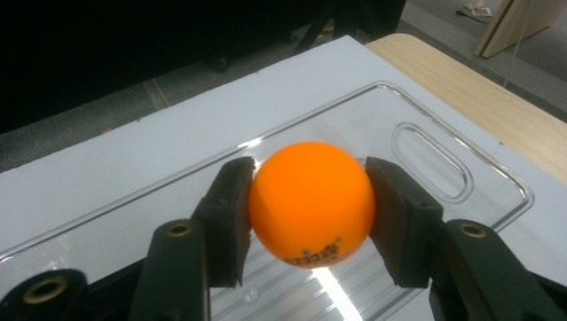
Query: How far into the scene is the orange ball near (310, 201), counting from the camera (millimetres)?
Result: Measured from the camera, the orange ball near (310, 201) is 78 mm away.
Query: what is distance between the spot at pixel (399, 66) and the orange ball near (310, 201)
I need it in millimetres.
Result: The distance from the spot at pixel (399, 66) to the orange ball near (310, 201) is 319 mm.
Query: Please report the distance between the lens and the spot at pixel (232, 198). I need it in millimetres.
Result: The distance between the camera and the spot at pixel (232, 198) comes out to 74 mm.
